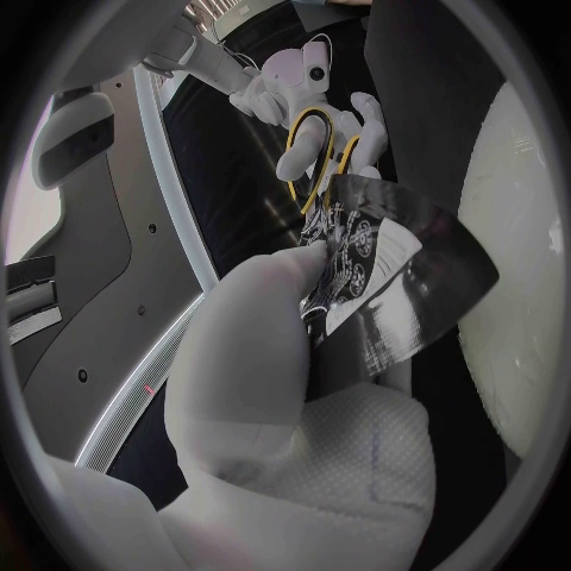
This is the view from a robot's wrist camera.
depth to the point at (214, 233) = 157.0 cm
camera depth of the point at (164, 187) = 118.7 cm
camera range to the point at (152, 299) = 119.5 cm
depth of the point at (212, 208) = 142.7 cm
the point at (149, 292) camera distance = 116.3 cm
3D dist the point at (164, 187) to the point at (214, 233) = 65.3 cm
